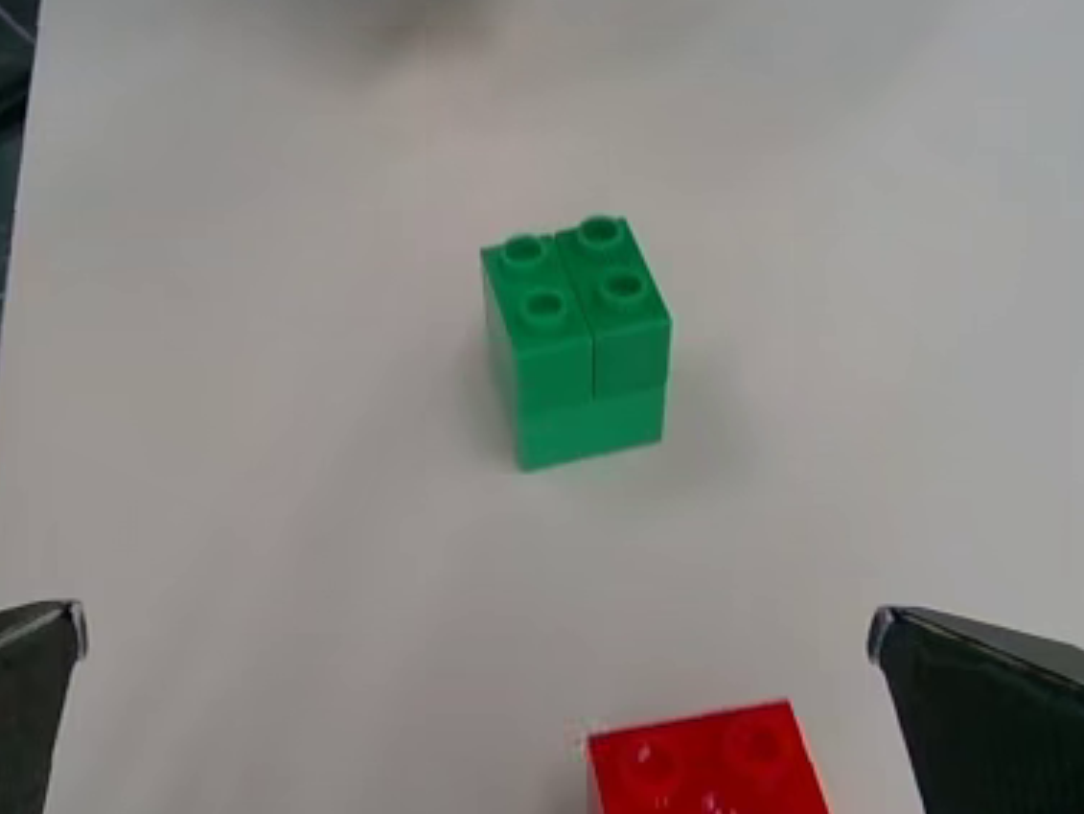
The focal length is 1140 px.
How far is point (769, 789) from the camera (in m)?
0.158
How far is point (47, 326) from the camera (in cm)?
28.3
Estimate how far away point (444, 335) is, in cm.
26.4
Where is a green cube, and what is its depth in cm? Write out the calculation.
Pixel: (602, 257)
Edges: (596, 216), (640, 389)
Size in the image = sqrt((640 - 596)^2 + (389 - 216)^2) = 179 px
True size: about 3.4 cm
Depth = focal length * true size / size in the image = 1140 * 3.4 / 179 = 21.7 cm
